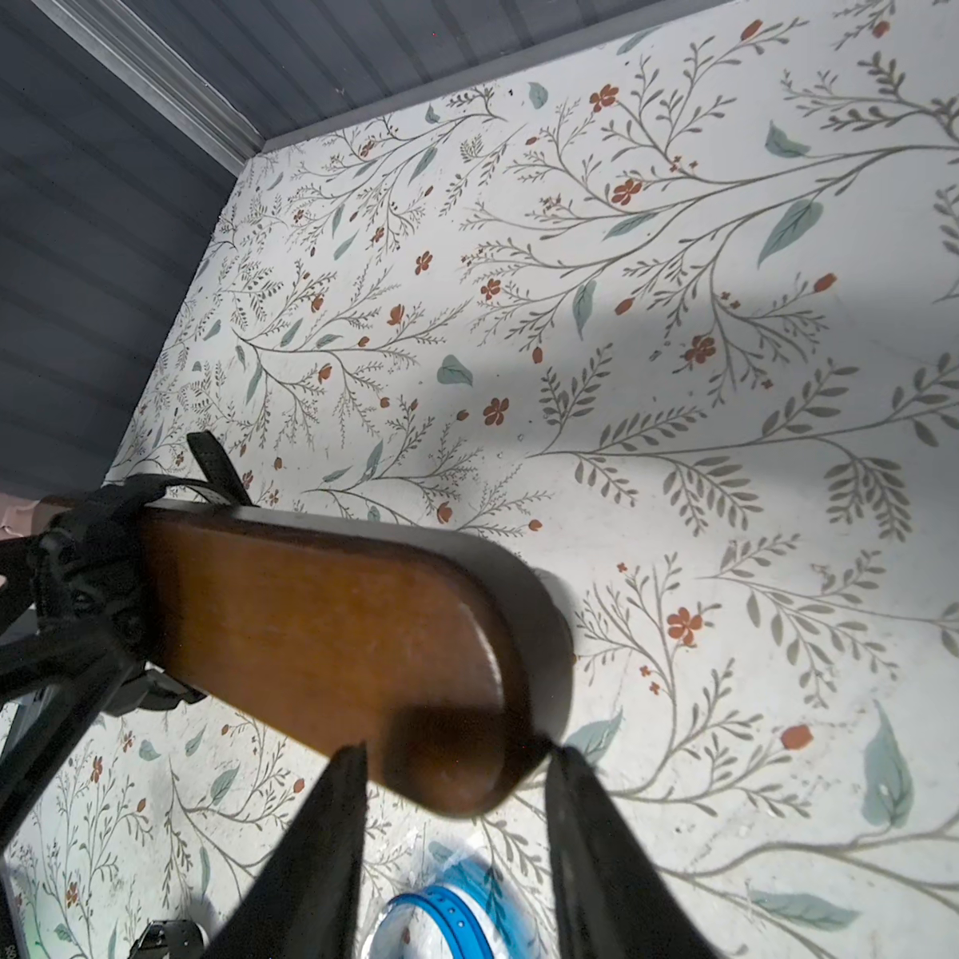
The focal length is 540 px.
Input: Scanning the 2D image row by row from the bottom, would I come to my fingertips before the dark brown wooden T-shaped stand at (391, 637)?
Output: Yes.
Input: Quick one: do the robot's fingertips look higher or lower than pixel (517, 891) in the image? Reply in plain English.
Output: The robot's fingertips are higher in the image.
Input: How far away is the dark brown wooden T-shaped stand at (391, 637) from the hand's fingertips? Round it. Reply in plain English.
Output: I'd put it at 0.03 m.
